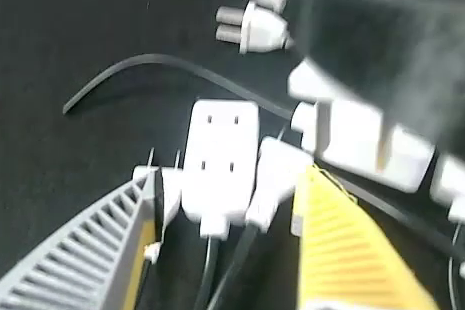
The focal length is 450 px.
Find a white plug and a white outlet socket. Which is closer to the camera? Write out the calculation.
White plug: at (255, 28), depth ~ 25.0 cm
White outlet socket: at (221, 149), depth ~ 20.0 cm
Comparison: 20.0 < 25.0
Answer: white outlet socket
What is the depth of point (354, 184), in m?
0.20
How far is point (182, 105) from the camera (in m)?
0.24
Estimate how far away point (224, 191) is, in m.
0.19
